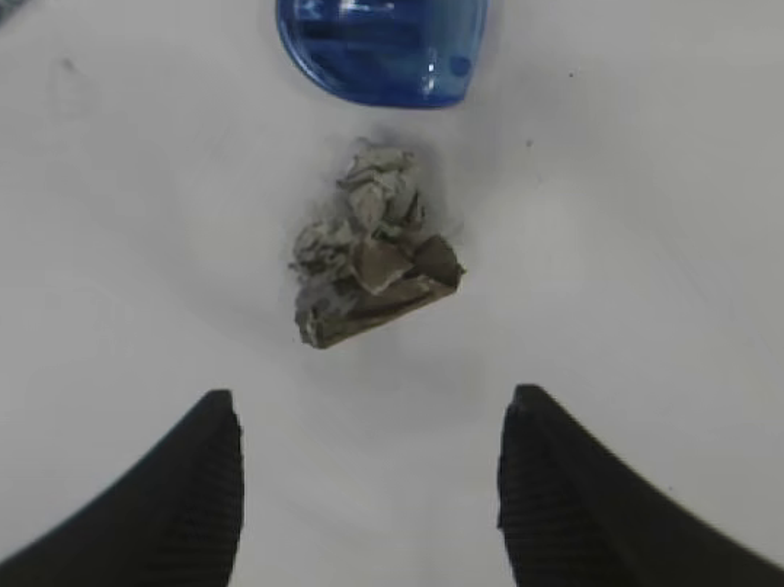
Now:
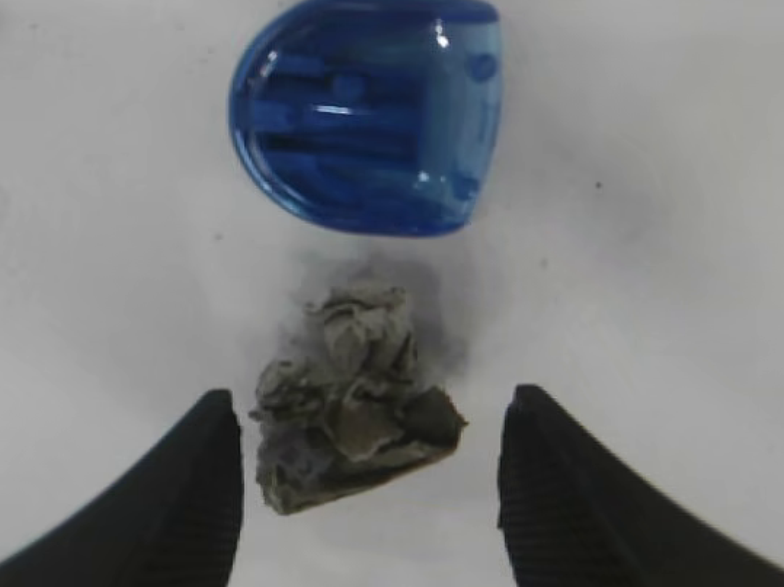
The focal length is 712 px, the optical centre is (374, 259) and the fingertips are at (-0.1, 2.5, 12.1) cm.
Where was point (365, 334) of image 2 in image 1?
[382, 193]
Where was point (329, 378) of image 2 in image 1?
[354, 235]
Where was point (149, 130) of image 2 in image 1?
[210, 34]
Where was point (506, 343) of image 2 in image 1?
[498, 215]
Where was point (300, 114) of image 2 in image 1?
[331, 9]
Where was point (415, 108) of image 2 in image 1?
[419, 2]
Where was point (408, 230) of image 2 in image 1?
[416, 103]
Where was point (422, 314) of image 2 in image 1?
[430, 190]
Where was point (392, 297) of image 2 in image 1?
[403, 161]
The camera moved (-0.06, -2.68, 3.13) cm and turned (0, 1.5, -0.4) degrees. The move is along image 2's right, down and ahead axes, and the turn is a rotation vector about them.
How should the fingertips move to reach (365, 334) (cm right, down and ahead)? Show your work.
In image 1: (382, 193)
Lens distortion: small
With the camera's turn undone = (382, 193) rotated by (0, -1.5, 0.4) degrees = (364, 193)
Disparity in y = 193 − 334 = -141 px
Pixels from centre = 193 − 259 = -66 px
Depth = (focal length × move down − pixels from centre × move ahead) ÷ disparity = (712 × (-2.68) − (-66) × 3.13) ÷ (-141) = (-1908.16 − (-206.58)) ÷ (-141) = -1701.58 ÷ (-141) = 12.1 cm
Right of the camera = (x − centre x) × depth ÷ focal length = (365 − 374) × 12.1 ÷ 712 = -0.2 cm
Down from the camera = (y − centre y) × depth ÷ focal length = (334 − 259) × 12.1 ÷ 712 = 1.3 cm
From the fingertips = (right, down, depth) − fingertips = (-0.2, 1.3, 12.1) − (-0.1, 2.5, 12.1) = (-0.1, -1.2, 0.0) cm
Between the fingers? maybe
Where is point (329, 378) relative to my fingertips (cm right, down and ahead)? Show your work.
In image 1: (354, 235)
Lens distortion: small
With the camera's turn undone = (354, 235) rotated by (0, -1.5, 0.4) degrees = (335, 235)
Disparity in y = 235 − 378 = -143 px
Pixels from centre = 235 − 259 = -24 px
Depth = (focal length × move down − pixels from centre × move ahead) ÷ disparity = (712 × (-2.68) − (-24) × 3.13) ÷ (-143) = (-1908.16 − (-75.12)) ÷ (-143) = -1833.04 ÷ (-143) = 12.8 cm
Right of the camera = (x − centre x) × depth ÷ focal length = (329 − 374) × 12.8 ÷ 712 = -0.8 cm
Down from the camera = (y − centre y) × depth ÷ focal length = (378 − 259) × 12.8 ÷ 712 = 2.1 cm
From the fingertips = (right, down, depth) − fingertips = (-0.8, 2.1, 12.8) − (-0.1, 2.5, 12.1) = (-0.7, -0.4, 0.7) cm
Between the fingers? maybe
